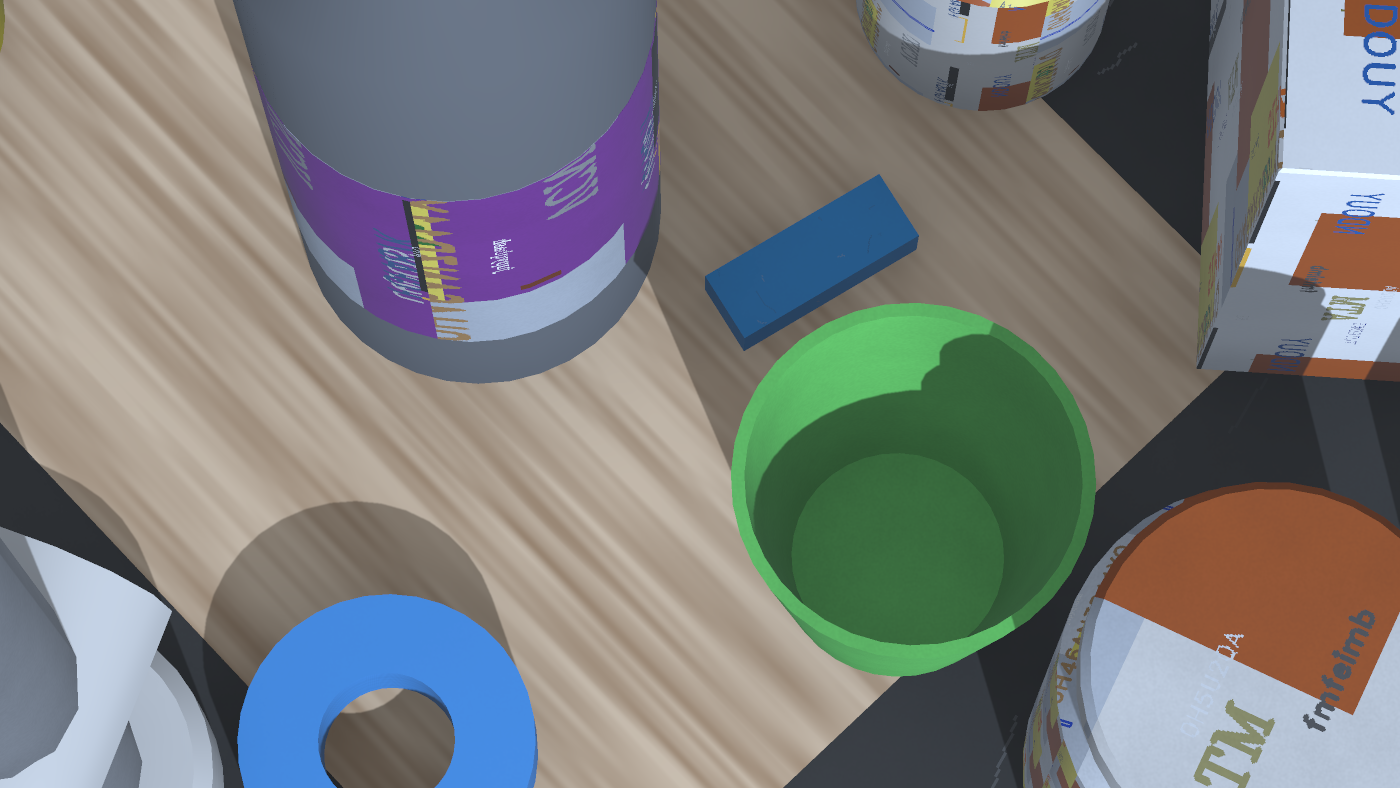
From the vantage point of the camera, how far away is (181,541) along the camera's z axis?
1.125 meters

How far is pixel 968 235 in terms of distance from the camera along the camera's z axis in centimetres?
114.4

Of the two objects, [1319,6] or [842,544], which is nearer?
[1319,6]

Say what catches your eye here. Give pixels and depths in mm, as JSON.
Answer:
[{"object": "block", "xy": [811, 262], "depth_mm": 1129}]

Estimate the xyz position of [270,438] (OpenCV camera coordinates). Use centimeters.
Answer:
(-10.4, 1.1, 113.1)

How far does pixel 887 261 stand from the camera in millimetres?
1137

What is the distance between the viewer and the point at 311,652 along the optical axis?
1.099 metres

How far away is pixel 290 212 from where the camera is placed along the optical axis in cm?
114.5

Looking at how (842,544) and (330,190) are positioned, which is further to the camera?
(842,544)

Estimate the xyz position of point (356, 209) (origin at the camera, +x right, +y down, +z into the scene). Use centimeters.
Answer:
(-7.4, -4.0, 100.8)

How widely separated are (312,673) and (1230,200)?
0.240 m

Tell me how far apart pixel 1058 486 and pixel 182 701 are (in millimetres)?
208

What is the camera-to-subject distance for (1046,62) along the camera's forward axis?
44.03 inches

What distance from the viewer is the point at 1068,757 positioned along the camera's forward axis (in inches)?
39.45

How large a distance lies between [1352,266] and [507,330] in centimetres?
19.6

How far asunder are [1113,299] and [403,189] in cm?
23.0

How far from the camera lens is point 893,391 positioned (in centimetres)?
109.0
